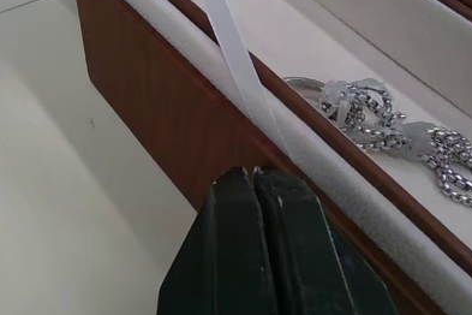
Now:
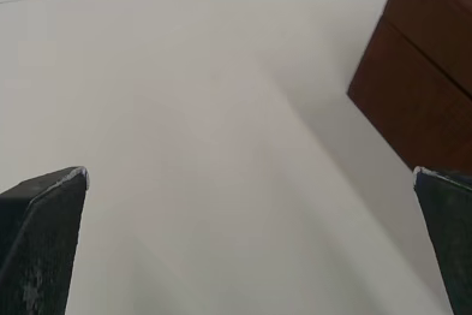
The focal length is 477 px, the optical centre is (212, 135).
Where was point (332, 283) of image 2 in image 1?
out of view
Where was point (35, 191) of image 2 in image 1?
on the gripper
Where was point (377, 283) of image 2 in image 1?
out of view
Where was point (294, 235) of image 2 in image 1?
out of view
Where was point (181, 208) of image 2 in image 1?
out of view
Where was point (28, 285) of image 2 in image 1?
on the gripper
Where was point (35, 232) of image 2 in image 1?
on the gripper
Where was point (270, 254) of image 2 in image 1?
out of view
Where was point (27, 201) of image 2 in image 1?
on the gripper
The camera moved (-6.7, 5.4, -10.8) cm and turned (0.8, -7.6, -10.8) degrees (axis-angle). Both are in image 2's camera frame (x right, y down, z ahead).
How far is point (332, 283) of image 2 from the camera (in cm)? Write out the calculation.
Same point in image 1: out of view, so can't triangulate
Depth: about 18.0 cm
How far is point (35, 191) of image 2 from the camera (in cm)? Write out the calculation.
Same point in image 1: it moves with the camera, so can't triangulate
Depth: about 7.6 cm
